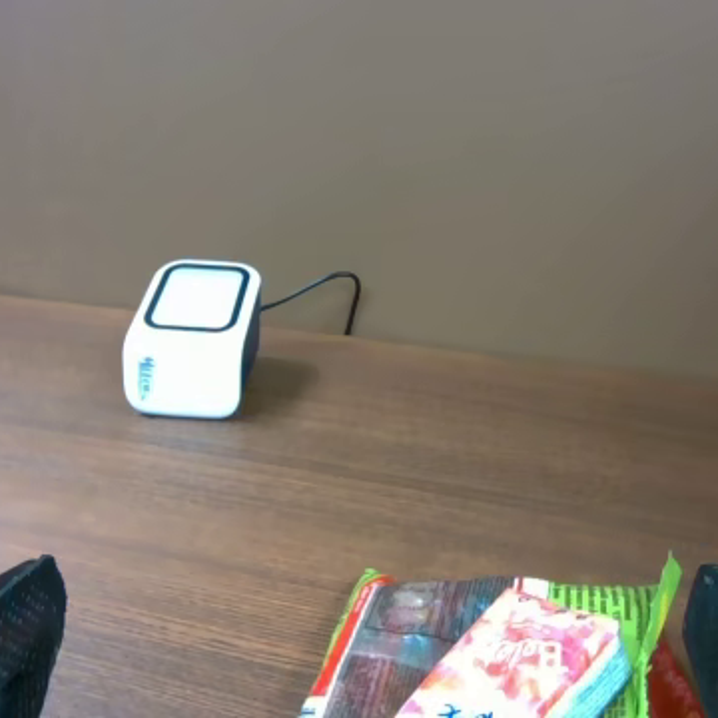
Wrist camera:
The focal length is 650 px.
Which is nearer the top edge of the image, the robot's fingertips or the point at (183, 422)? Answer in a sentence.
The point at (183, 422) is closer to the top edge than the robot's fingertips.
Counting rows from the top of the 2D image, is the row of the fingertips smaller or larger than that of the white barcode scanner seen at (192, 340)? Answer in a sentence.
The row number is larger for the fingertips.
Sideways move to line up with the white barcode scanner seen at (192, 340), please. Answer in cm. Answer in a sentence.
The lateral move that lines the hand up with the white barcode scanner seen at (192, 340) is 13.7 centimetres to the left.
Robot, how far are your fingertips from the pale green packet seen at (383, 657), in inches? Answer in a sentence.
From the end effector fingertips to the pale green packet seen at (383, 657) it is 7.7 inches.
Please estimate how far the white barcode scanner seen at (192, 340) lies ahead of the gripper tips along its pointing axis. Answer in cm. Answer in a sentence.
Along the tool axis, the white barcode scanner seen at (192, 340) sits beyond the tool tip by 36.7 centimetres.
